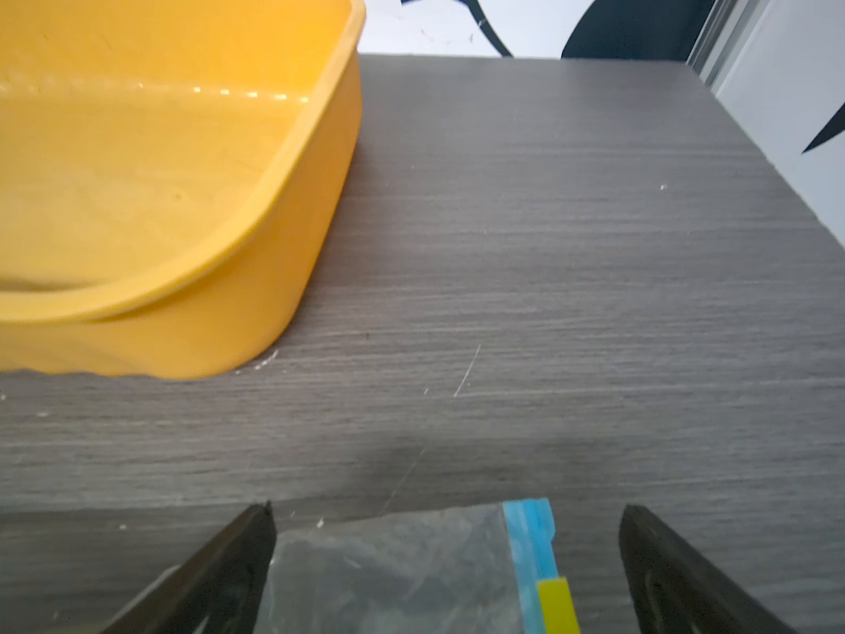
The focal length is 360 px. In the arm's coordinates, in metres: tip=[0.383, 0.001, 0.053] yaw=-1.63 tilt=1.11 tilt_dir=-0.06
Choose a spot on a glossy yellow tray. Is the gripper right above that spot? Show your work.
Glossy yellow tray: pixel (163, 122)
Going straight down, the gripper lands at: (457, 543)
Gap right in the image: about -0.195 m
Gap up in the image: about 0.220 m
Image right, in the arm's axes = (cos(yaw), sin(yaw)) = (cos(-1.63), sin(-1.63)) = (-0.059, -0.998)
Image up, in the arm's axes = (-sin(yaw), cos(yaw)) = (0.998, -0.059)
Move = gap right * image right + gap up * image up = -0.195 * (-0.059, -0.998) + 0.220 * (0.998, -0.059) = (0.231, 0.182) m
New position = tip + move = (0.383, 0.001) + (0.231, 0.182) = (0.614, 0.183) m
Length of the move = sqrt(0.231^2 + 0.182^2) = 0.294 m
Lined up (within 0.02 m)? 0.294 >= 0.02, so no
